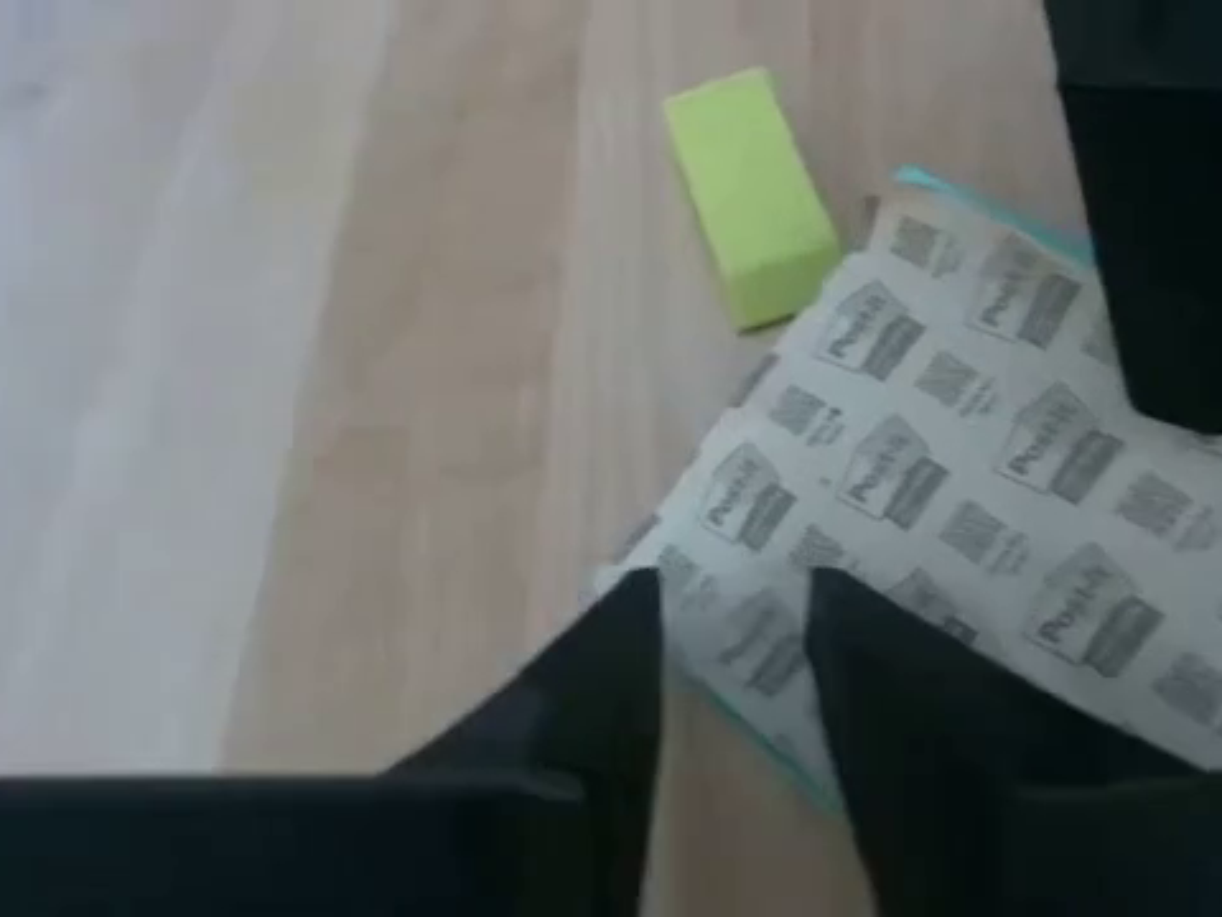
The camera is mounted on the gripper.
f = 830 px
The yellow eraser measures 18 millimeters across.
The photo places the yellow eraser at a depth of 129 millimeters.
